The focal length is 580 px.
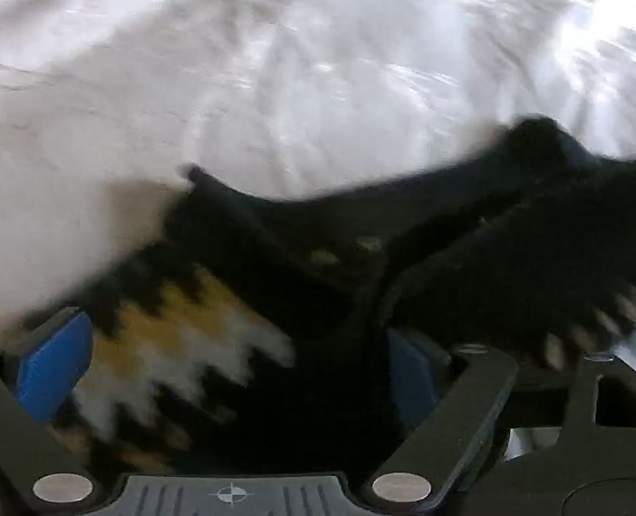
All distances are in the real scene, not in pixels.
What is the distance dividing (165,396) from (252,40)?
0.549 feet

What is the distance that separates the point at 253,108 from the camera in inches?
9.08

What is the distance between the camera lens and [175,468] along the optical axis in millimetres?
153

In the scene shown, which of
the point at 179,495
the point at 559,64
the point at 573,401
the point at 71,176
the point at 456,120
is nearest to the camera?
the point at 179,495

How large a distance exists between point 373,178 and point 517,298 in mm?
76

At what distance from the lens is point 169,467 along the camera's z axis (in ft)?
0.50

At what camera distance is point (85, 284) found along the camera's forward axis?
0.570 feet

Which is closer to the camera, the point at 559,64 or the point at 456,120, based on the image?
the point at 456,120

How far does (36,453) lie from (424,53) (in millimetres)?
262

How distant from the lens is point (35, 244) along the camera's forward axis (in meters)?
0.18

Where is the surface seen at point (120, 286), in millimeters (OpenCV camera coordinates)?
(-62, 10, 174)

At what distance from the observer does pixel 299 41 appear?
256 mm

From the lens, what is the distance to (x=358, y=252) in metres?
0.20

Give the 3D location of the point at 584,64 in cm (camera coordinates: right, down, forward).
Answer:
(16.7, -11.1, 30.7)

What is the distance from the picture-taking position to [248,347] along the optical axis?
0.573 ft

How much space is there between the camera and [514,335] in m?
0.19

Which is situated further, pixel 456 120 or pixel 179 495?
pixel 456 120

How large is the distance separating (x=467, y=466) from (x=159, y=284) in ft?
0.42

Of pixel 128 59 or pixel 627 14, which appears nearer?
pixel 128 59

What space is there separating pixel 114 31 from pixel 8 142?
7.7 cm

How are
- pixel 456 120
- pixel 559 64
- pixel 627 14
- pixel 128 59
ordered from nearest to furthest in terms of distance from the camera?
1. pixel 128 59
2. pixel 456 120
3. pixel 559 64
4. pixel 627 14

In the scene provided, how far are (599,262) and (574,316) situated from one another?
29 mm

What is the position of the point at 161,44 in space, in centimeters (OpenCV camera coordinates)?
(-6.9, -9.5, 23.5)
